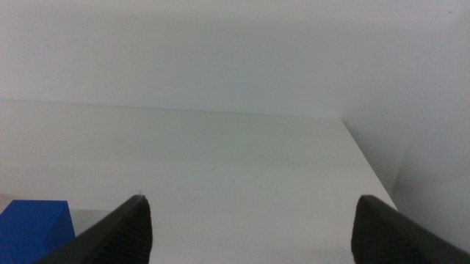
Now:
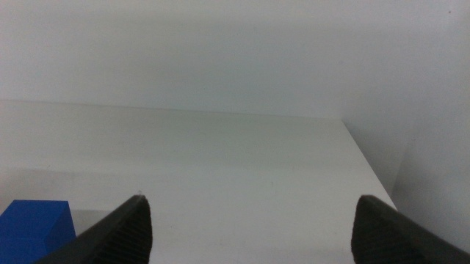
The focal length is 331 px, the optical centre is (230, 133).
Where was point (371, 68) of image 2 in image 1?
[371, 68]
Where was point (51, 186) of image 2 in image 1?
[50, 186]
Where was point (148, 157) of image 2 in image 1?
[148, 157]
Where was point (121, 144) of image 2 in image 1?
[121, 143]
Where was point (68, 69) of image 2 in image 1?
[68, 68]
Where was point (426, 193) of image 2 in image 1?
[426, 193]
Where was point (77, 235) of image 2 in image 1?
[76, 235]
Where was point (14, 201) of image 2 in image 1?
[13, 201]
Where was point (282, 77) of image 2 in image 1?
[282, 76]
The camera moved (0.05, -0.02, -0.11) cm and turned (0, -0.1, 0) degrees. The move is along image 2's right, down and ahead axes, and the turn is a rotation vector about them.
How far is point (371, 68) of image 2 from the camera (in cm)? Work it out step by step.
Match in image 1: (371, 68)
Lens distortion: small
With the camera's turn undone = (371, 68) rotated by (0, 0.1, 0) degrees = (372, 68)
Shift in x = 372 − 371 = 1 px, too small to triangulate
Depth ≈ 61.0 cm
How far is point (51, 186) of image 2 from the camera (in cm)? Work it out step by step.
Match in image 1: (50, 186)
Lens distortion: small
With the camera's turn undone = (50, 186) rotated by (0, 0.1, 0) degrees = (51, 186)
Shift in x = 51 − 51 = 0 px, too small to triangulate
Depth ≈ 41.8 cm
